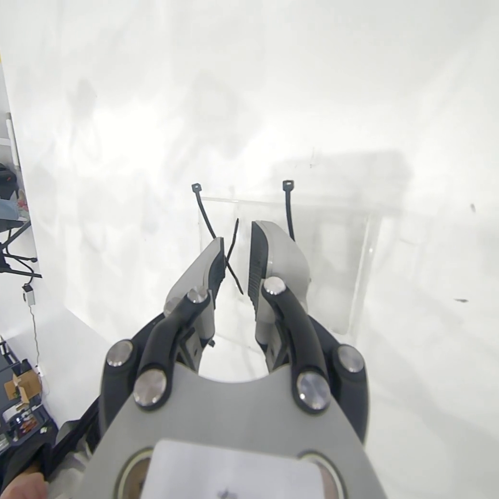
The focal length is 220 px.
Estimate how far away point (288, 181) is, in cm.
13.6
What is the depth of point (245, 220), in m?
0.160
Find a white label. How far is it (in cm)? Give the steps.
Location: (240, 472)
Opposite edges: (147, 473), (327, 473)
Size in pixels = 327 - 147 = 180 px
True size ~ 4.0 cm
Distance from the camera = focal length * true size / size in pixels = 220 * 4.0 / 180 = 4.9 cm
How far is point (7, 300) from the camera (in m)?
3.360
